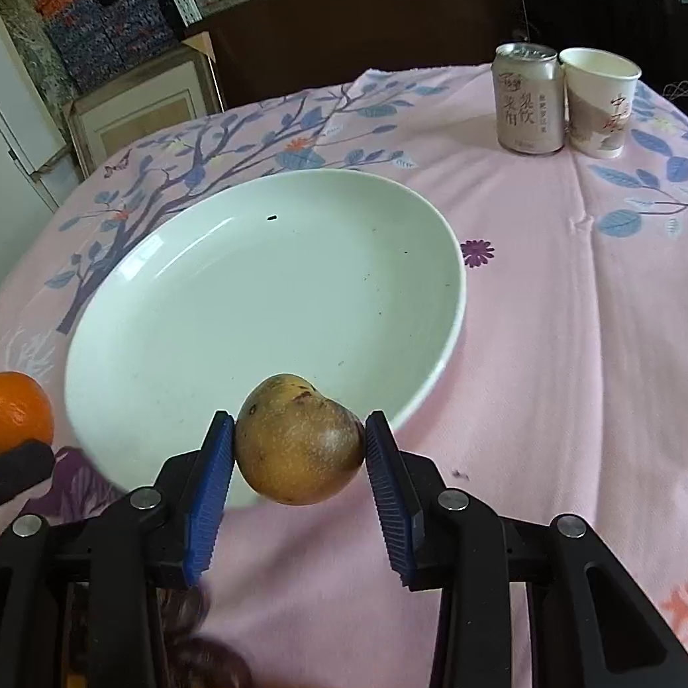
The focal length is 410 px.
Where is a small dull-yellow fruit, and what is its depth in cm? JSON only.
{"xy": [300, 446], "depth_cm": 10.4}
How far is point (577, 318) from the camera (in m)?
0.187
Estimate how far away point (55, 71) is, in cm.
113.4
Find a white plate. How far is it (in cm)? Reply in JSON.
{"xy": [322, 276], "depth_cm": 26.3}
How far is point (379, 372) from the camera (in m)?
0.200
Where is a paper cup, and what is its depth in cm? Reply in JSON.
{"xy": [598, 79], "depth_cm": 20.6}
